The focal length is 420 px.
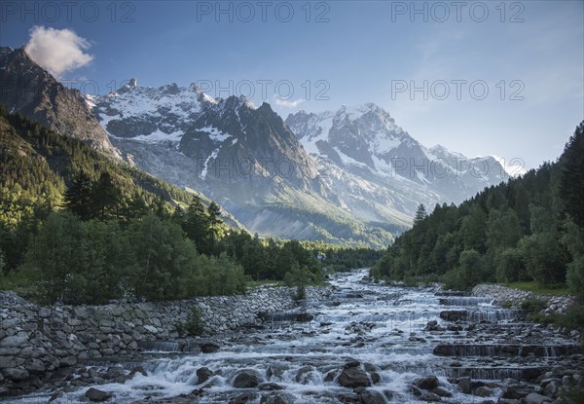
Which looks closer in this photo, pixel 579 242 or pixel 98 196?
pixel 579 242

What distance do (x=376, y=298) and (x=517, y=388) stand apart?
52.0 m

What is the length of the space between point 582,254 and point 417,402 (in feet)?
88.3

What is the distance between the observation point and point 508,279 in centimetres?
6475

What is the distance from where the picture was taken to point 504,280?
6488 cm

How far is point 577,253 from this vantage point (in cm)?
3884

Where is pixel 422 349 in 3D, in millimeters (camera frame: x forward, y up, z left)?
(30875, -10832, -9585)

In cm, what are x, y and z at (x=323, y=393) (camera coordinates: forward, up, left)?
(2247, -1022, -169)

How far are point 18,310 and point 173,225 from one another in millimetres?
18963

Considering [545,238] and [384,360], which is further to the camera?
[545,238]

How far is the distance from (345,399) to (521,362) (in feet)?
43.4

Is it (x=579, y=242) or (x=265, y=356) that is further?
(x=579, y=242)

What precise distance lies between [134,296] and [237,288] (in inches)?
728

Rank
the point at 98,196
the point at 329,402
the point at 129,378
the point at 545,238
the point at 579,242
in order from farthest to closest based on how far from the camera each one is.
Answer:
1. the point at 98,196
2. the point at 545,238
3. the point at 579,242
4. the point at 129,378
5. the point at 329,402

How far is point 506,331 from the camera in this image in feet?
124

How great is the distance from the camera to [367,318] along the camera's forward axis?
4962cm

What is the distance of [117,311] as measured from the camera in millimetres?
35719

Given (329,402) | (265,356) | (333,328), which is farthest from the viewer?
(333,328)

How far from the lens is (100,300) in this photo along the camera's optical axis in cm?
3706

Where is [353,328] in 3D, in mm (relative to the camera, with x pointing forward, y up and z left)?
(43844, -13155, -6426)

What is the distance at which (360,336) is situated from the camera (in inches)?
1543

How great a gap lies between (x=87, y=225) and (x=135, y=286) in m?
7.38

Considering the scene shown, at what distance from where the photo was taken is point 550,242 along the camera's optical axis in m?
51.9
